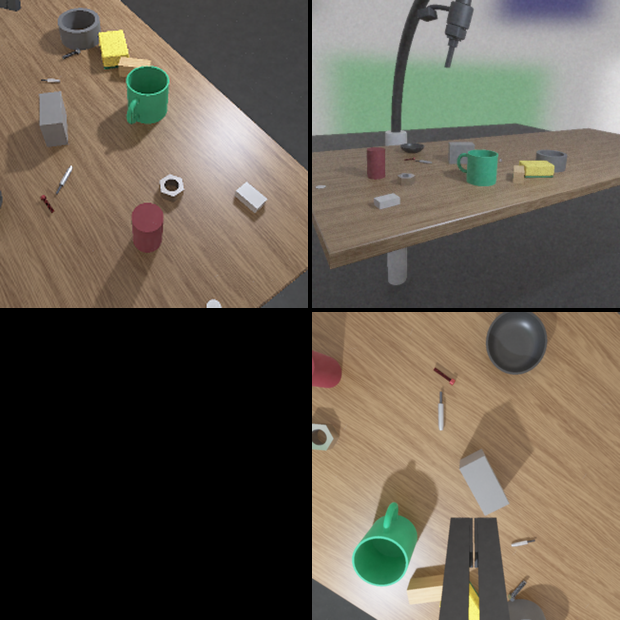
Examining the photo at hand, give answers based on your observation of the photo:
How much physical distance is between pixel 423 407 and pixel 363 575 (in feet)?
0.871

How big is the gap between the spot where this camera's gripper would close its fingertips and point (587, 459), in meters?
0.353

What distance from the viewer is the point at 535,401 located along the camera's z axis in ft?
1.359

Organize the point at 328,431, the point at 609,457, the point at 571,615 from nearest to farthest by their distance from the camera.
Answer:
the point at 328,431 < the point at 609,457 < the point at 571,615

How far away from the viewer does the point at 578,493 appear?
0.447m

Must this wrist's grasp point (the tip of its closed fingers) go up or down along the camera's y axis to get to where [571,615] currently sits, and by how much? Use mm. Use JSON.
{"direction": "down", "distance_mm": 246}

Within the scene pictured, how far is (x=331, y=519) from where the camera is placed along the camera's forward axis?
0.455 m

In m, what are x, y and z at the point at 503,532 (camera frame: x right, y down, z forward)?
(0.064, 0.113, 0.461)

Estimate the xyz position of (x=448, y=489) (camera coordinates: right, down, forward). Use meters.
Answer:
(-0.029, 0.039, 0.444)

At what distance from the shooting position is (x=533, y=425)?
42.3cm

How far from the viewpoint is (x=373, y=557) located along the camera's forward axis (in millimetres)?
442

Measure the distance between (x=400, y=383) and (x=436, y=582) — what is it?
0.331 meters

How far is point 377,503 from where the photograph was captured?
17.68 inches

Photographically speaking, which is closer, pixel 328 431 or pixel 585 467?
pixel 328 431

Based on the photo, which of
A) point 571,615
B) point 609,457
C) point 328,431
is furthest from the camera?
point 571,615

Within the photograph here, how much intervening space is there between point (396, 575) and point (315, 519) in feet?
0.569

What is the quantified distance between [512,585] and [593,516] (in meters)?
0.186

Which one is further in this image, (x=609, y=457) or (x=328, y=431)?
(x=609, y=457)

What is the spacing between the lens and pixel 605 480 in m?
0.442

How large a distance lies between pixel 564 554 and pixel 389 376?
41.2 cm

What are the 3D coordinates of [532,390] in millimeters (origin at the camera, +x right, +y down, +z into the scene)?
(101, -115, 411)

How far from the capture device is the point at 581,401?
41.5cm

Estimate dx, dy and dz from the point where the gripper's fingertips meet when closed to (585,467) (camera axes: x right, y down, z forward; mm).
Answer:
(189, -29, 296)

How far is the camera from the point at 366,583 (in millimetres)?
482

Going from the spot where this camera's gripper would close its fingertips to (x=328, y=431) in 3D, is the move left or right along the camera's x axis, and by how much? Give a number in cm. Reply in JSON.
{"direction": "left", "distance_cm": 20.9}

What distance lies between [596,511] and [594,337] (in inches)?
10.74
